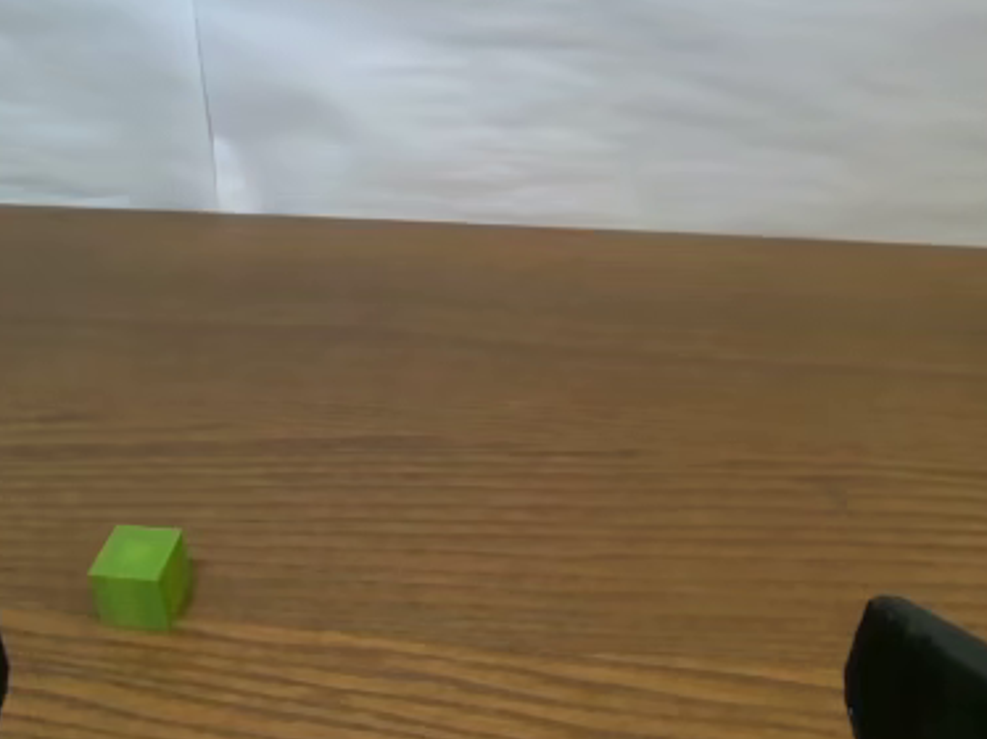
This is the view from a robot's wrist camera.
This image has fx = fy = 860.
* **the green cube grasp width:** 0.036 m
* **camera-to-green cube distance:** 0.305 m
